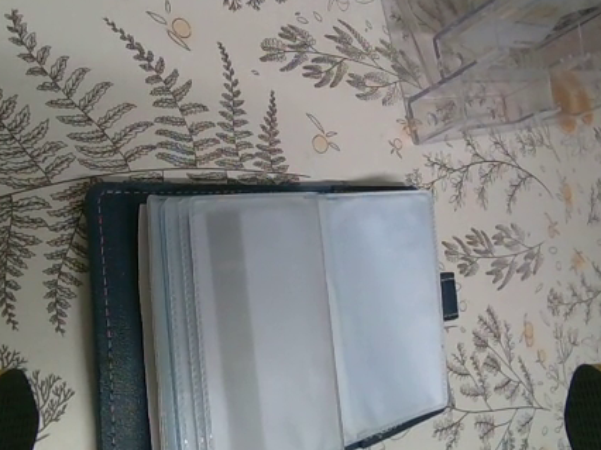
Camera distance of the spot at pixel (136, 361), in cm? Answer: 16.2
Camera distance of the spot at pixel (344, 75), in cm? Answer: 24.5
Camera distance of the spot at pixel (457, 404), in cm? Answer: 27.3
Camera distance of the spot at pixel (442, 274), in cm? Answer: 26.4
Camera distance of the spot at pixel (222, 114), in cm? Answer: 19.8
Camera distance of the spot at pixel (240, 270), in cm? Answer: 18.1
